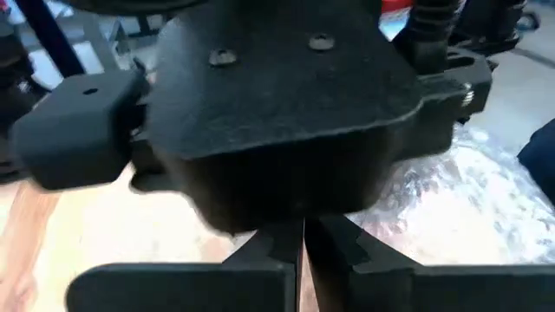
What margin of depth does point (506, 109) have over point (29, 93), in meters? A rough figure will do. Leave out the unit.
1.22
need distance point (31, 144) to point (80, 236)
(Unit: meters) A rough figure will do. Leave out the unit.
0.20
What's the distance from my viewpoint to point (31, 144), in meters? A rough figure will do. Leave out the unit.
0.08
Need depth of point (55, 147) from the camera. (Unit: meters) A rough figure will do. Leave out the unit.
0.08
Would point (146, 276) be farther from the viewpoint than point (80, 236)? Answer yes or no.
No.
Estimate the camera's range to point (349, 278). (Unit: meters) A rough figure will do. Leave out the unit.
0.06
